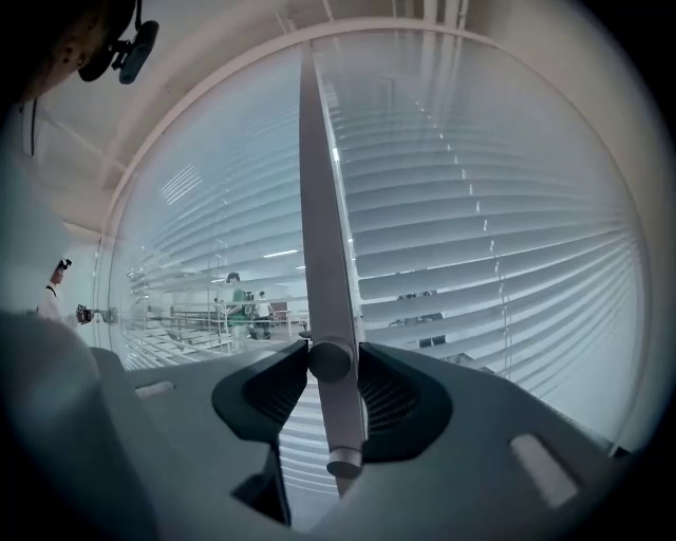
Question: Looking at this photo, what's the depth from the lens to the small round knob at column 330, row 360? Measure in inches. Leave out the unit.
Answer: 3.8

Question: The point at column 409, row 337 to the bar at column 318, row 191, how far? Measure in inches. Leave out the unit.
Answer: 5.7

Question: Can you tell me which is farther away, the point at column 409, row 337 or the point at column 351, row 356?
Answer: point at column 409, row 337

